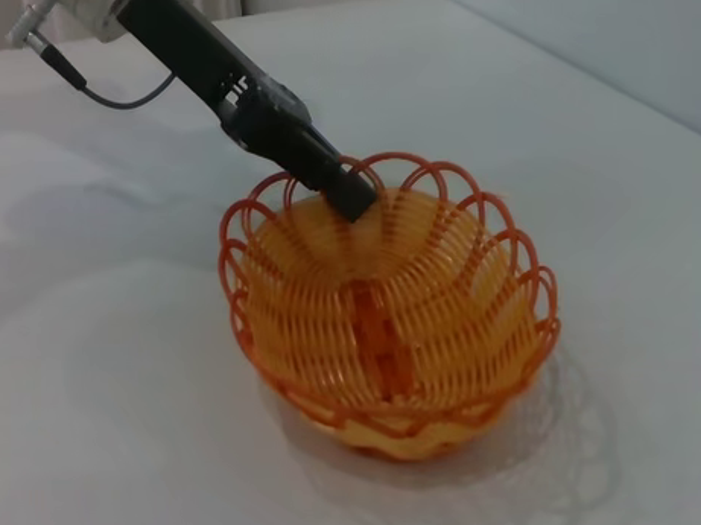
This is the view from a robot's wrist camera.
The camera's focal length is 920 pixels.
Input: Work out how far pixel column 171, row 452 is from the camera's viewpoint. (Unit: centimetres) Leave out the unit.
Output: 34.7
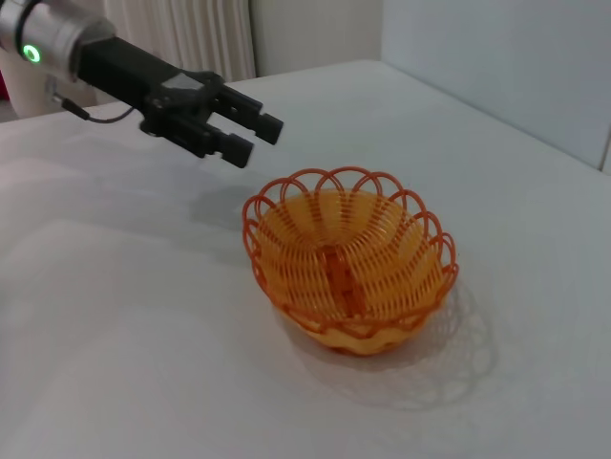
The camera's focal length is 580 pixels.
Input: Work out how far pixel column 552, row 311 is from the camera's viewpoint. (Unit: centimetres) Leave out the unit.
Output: 36.7
